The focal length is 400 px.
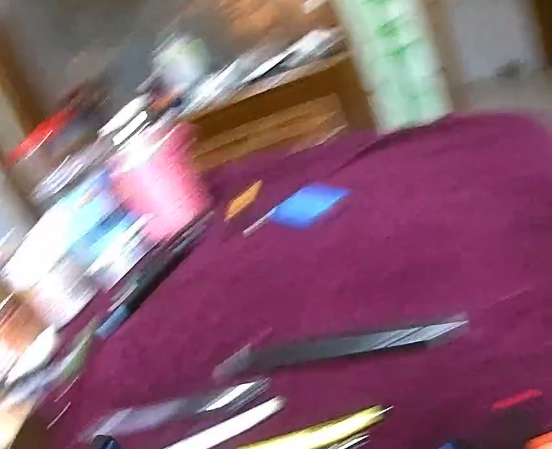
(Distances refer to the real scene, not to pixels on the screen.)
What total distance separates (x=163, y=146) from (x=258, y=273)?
0.781ft

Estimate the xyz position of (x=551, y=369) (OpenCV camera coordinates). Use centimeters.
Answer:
(15.0, 6.8, 16.7)

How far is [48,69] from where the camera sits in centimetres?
133.7

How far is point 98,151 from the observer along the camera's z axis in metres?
0.511

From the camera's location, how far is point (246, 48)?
4.069 ft

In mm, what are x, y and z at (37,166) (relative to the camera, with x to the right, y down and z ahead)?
(-323, -98, 478)

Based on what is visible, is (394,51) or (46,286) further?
(394,51)

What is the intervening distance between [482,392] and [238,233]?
0.331 metres

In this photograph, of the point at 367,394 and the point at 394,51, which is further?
the point at 394,51

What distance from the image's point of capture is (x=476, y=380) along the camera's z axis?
0.600 feet

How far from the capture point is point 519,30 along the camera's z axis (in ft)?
11.119

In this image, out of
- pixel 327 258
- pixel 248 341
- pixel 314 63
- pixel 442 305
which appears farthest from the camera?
pixel 314 63

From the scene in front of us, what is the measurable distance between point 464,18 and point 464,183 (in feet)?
13.635

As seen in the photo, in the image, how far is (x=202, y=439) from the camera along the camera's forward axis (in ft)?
0.689

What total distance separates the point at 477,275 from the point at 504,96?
142.91 inches

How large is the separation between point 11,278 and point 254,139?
2.902ft

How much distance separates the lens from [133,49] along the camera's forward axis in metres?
1.288

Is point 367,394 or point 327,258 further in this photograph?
point 327,258

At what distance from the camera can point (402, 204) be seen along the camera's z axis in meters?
0.382

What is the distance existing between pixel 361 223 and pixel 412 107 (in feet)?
3.303

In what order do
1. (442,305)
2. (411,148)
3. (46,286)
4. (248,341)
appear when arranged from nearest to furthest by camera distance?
(442,305)
(248,341)
(46,286)
(411,148)

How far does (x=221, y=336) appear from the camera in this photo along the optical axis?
0.302 m

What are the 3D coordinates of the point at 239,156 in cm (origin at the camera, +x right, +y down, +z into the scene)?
(-11.2, -21.2, 121.6)
